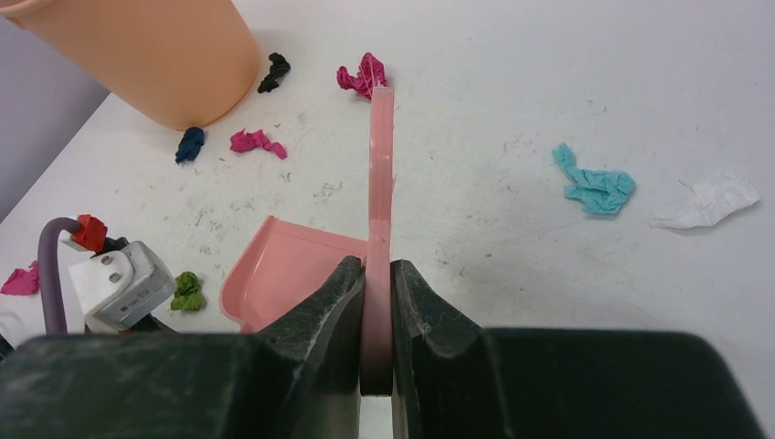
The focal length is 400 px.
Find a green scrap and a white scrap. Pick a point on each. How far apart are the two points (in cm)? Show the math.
Green scrap: pixel (189, 299), depth ≈ 44.2 cm
White scrap: pixel (725, 194), depth ≈ 32.4 cm
Gap in the image plane ≈ 51.3 cm
Depth gap = 44.2 - 32.4 = 11.8 cm
Straight-line distance = sqrt(gap in the image plane^2 + depth gap^2) = sqrt(51.3^2 + 11.8^2) = 52.6 cm
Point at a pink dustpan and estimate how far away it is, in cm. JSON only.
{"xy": [291, 256], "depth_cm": 44.0}
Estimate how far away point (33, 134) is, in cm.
71.9
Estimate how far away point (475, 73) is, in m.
0.480
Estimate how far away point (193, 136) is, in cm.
58.5
